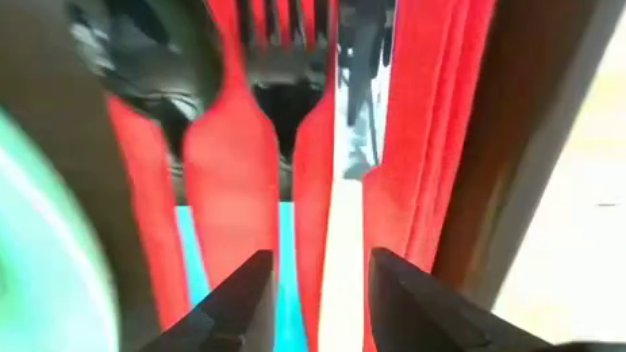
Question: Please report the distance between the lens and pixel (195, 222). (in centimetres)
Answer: 16.9 centimetres.

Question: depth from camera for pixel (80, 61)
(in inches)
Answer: 5.6 inches.

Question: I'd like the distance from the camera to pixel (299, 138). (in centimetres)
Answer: 14.8 centimetres.

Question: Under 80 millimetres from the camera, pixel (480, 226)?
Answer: No.

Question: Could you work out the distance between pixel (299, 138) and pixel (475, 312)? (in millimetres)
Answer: 90 millimetres.

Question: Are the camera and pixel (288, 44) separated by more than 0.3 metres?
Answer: No.

